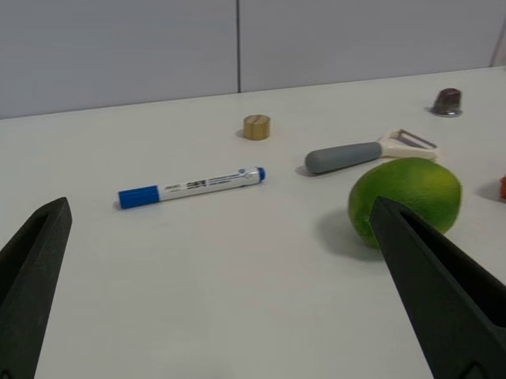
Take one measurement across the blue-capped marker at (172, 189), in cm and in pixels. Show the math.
True size ≈ 14.4 cm
Edges: (118, 200), (264, 173)
Apparent size = √((264 - 118)² + (200 - 173)²) = 148 px
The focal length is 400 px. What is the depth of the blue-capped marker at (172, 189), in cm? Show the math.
Distance = focal length × true size / apparent size = 400 × 14.4 / 148 = 38.9 cm
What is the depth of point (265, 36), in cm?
58.7
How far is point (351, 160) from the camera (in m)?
0.401
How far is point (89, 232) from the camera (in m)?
0.356
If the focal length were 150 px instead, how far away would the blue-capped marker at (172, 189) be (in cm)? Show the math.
Distance = focal length × true size / apparent size = 150 × 14.4 / 148 = 14.6 cm
